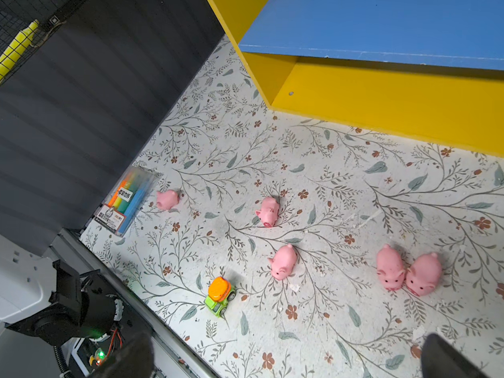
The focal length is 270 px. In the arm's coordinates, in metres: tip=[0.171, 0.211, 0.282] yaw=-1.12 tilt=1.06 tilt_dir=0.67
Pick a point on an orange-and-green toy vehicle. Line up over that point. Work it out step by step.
Orange-and-green toy vehicle: at (219, 289)
Spot straight below the gripper: (370, 363)
Error right in the image: about -0.191 m
Error up in the image: about 0.088 m
Image right, in the arm's axes = (cos(yaw), sin(yaw)) = (cos(-1.12), sin(-1.12)) = (0.436, -0.900)
Image up, in the arm's axes = (-sin(yaw), cos(yaw)) = (0.900, 0.436)
Move = error right * image right + error up * image up = -0.191 * (0.436, -0.900) + 0.088 * (0.900, 0.436) = (-0.004, 0.210) m
Goal = tip + move = (0.171, 0.211) + (-0.004, 0.210) = (0.167, 0.421) m
Distance to move = sqrt((-0.004)^2 + 0.210^2) = 0.210 m
Lined up before moving (within 0.02 m)? 0.210 >= 0.02, so no
